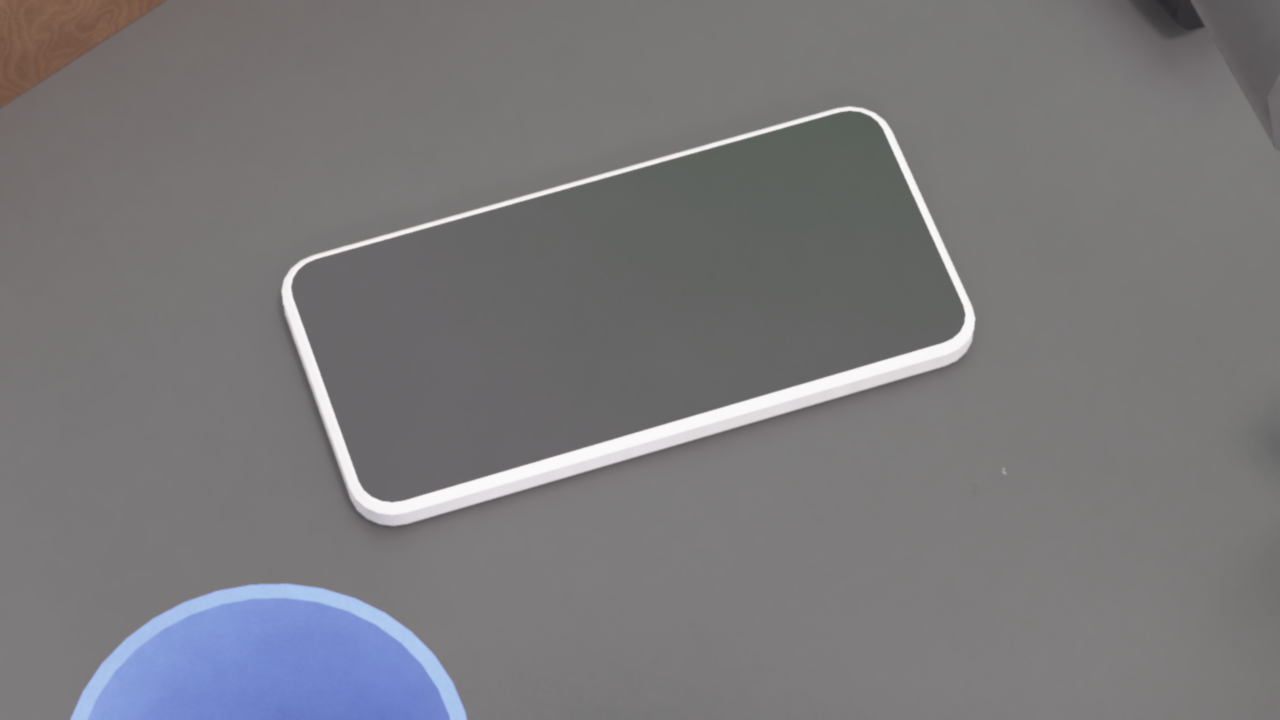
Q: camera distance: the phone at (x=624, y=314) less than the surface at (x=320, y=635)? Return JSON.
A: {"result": false}
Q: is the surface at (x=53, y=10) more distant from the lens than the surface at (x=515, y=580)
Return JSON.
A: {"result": true}
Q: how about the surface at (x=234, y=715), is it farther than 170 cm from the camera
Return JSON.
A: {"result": false}
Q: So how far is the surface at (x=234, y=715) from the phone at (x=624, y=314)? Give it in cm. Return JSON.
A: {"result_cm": 16.1}
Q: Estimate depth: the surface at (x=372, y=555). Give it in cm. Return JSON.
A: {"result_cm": 92.4}
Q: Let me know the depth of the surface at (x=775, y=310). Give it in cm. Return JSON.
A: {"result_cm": 94.8}
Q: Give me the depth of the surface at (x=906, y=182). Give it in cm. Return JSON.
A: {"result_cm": 96.7}
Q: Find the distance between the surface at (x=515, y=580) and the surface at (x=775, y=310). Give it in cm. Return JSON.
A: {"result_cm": 8.7}
